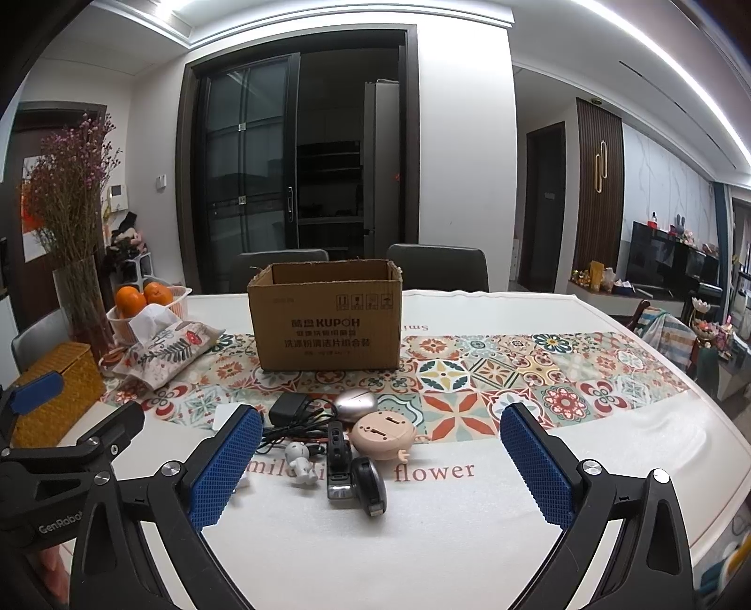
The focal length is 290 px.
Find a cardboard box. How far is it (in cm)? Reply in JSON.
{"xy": [319, 316], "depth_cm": 41.5}
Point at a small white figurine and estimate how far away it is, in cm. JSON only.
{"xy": [295, 454], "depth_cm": 27.3}
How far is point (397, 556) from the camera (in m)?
0.19
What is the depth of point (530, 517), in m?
0.21
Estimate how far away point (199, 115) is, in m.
1.28
